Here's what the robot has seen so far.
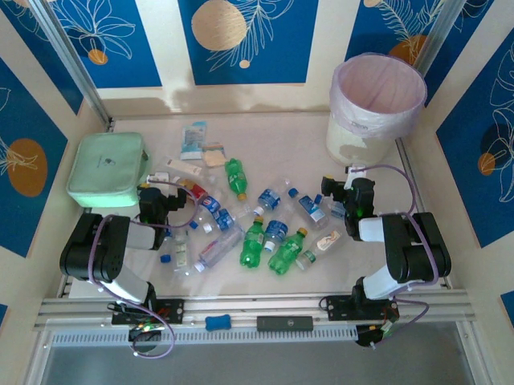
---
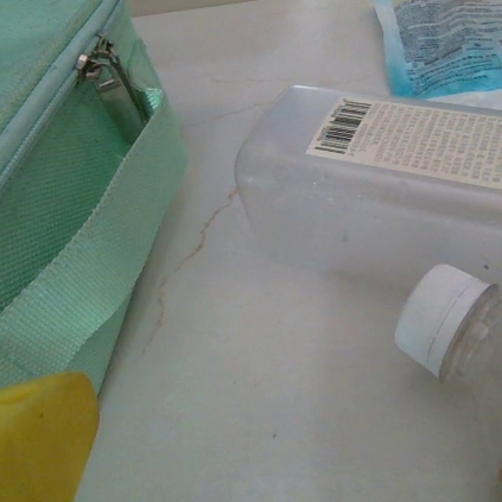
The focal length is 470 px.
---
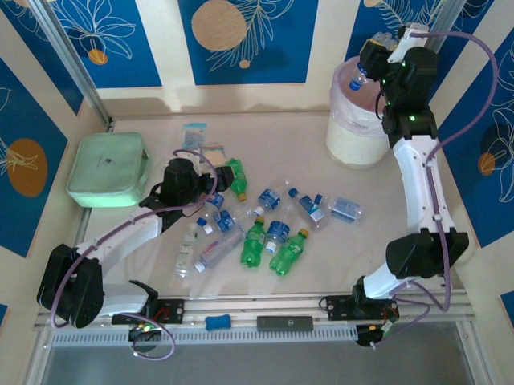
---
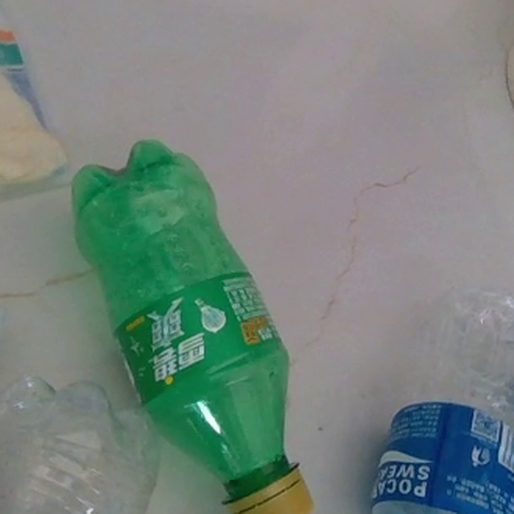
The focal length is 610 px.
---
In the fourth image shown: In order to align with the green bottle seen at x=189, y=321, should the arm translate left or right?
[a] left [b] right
a
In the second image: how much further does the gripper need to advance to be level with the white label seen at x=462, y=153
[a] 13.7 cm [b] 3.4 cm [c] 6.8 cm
c
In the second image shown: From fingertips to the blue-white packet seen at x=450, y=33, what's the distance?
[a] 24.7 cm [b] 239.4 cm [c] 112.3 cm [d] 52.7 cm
a
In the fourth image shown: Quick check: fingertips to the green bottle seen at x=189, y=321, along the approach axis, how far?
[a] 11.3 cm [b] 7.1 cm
a
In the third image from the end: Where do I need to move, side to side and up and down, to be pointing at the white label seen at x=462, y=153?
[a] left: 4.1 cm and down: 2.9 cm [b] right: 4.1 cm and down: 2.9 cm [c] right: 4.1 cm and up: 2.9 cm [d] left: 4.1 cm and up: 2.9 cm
c
